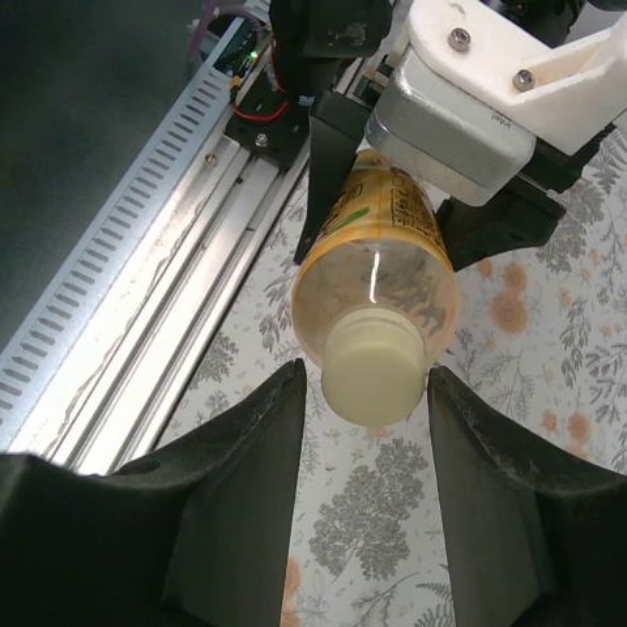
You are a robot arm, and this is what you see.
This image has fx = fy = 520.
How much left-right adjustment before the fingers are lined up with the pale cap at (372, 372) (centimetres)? right 0.2
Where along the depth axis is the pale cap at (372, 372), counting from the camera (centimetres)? 14.2
